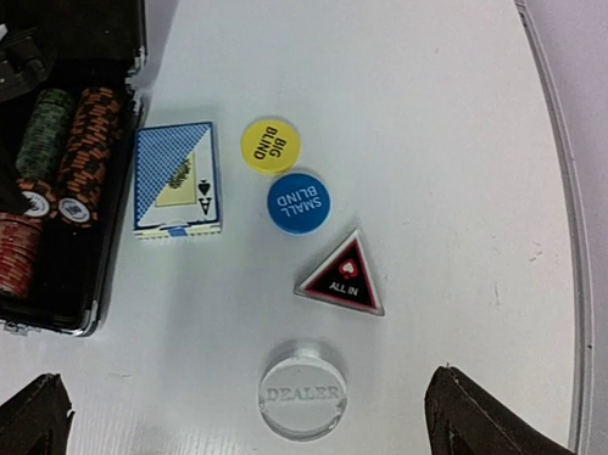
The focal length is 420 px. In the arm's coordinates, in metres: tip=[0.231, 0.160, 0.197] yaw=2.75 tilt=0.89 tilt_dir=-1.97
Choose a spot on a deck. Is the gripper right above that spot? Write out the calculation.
Deck: at (178, 180)
Where the gripper would land: (247, 381)
Error right in the picture ≈ -0.051 m
Error up in the picture ≈ 0.149 m
Picture right, in the arm's axes = (cos(yaw), sin(yaw)) = (cos(2.75), sin(2.75)) = (-0.924, 0.382)
Picture up, in the arm's axes = (-sin(yaw), cos(yaw)) = (-0.382, -0.924)
Move = error right * picture right + error up * picture up = -0.051 * (-0.924, 0.382) + 0.149 * (-0.382, -0.924) = (-0.010, -0.157) m
Target = tip + move = (0.231, 0.160) + (-0.010, -0.157) = (0.221, 0.003) m
Length of the move = sqrt((-0.010)^2 + (-0.157)^2) = 0.157 m
Lined up (within 0.02 m)? 0.157 >= 0.02, so no
